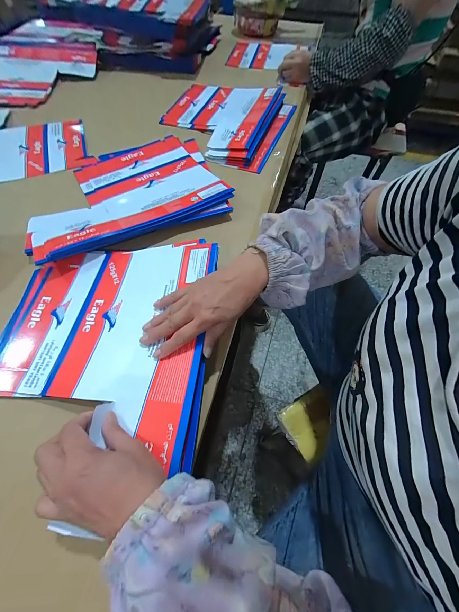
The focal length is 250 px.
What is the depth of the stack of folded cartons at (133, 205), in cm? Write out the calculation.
Opposite edges: (25, 251), (232, 187)
True size: about 44.0 cm
Apparent size = sqrt((232 - 25)^2 + (251 - 187)^2) = 217 px
Distance from the camera = focal length * true size / apparent size = 250 * 44.0 / 217 = 50.7 cm
